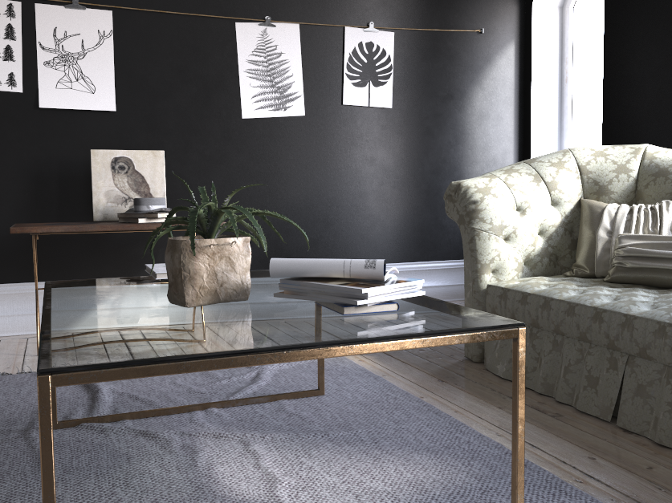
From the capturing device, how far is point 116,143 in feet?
15.5

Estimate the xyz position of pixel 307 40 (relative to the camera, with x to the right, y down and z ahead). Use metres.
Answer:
(-0.21, -1.52, 5.13)

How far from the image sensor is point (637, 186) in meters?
3.73

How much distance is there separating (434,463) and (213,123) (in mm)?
3275

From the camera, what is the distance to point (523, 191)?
3.73m

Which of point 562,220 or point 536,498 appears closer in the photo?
point 536,498

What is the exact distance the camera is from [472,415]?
2.81m

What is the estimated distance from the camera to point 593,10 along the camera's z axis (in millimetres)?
5518

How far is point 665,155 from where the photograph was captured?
369 cm

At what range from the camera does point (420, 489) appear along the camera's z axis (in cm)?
211

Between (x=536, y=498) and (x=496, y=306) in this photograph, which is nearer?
(x=536, y=498)

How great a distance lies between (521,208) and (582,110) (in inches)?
95.1

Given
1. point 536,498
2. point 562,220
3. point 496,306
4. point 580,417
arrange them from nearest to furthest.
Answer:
1. point 536,498
2. point 580,417
3. point 496,306
4. point 562,220

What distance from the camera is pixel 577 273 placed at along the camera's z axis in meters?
3.51

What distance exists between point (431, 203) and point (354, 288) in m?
3.89

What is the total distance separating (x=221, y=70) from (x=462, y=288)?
8.22ft

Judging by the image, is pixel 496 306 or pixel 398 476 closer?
pixel 398 476

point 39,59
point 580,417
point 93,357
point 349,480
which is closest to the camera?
point 93,357

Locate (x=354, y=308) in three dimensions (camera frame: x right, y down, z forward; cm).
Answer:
(5, 15, 187)

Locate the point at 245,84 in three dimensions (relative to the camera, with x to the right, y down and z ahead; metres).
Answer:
(-0.63, -1.17, 4.99)

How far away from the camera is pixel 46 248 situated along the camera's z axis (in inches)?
181

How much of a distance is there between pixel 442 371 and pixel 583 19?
11.7ft

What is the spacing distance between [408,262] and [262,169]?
4.49ft
